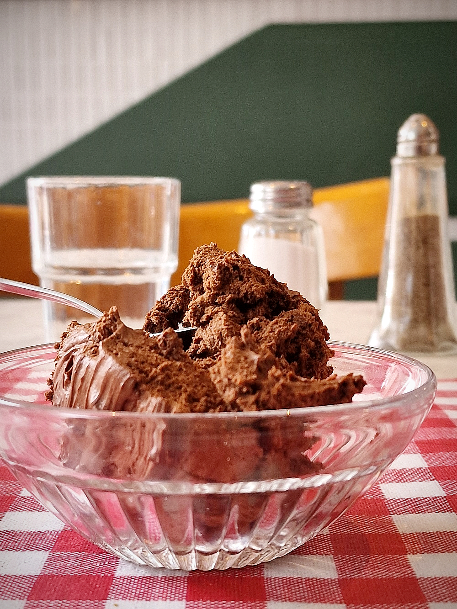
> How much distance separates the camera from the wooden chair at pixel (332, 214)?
856 millimetres.
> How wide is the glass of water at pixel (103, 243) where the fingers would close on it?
80 millimetres.
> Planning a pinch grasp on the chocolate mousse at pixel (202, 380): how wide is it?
86 millimetres.
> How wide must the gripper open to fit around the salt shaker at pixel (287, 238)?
43 millimetres.
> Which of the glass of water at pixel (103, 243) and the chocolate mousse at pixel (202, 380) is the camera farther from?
The glass of water.
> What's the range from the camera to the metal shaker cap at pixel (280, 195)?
540 millimetres.
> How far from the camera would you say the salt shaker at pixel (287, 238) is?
552 millimetres.
